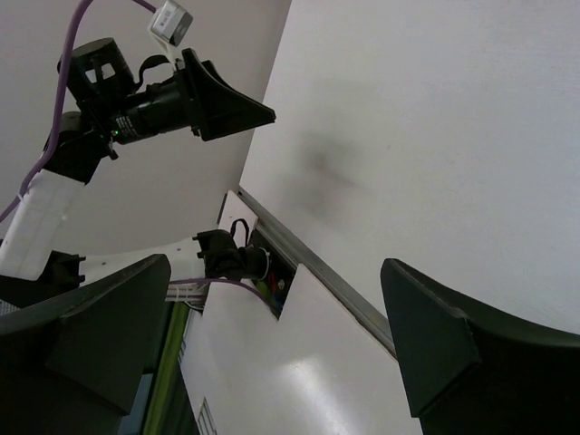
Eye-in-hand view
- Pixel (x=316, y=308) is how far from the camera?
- 580 mm.
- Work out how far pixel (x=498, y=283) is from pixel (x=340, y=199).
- 273 mm.
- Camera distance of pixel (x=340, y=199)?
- 570 mm.
